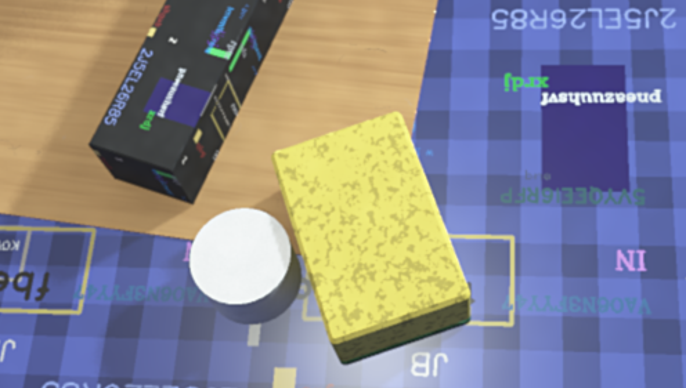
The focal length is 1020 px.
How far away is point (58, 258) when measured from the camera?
0.514 meters

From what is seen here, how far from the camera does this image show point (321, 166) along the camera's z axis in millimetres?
472

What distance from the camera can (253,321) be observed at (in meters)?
0.479

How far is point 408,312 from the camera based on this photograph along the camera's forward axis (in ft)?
1.434

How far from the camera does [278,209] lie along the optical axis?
508 mm

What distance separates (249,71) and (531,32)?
148mm

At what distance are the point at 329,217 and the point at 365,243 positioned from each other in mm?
21

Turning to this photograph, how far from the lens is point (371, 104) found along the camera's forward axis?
0.526 meters

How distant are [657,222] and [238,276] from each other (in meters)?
0.199

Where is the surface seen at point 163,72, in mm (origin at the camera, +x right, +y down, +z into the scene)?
(-87, -59, 503)

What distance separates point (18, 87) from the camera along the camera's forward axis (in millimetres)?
558

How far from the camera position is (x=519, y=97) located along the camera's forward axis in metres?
0.518

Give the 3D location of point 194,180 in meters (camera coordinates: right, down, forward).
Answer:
(-0.073, -0.007, 0.506)

